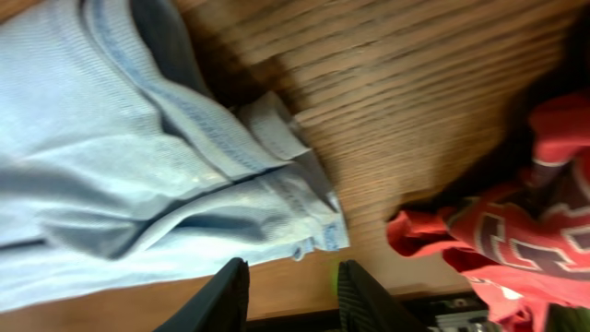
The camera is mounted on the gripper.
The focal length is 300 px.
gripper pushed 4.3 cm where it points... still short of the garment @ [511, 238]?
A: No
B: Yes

A

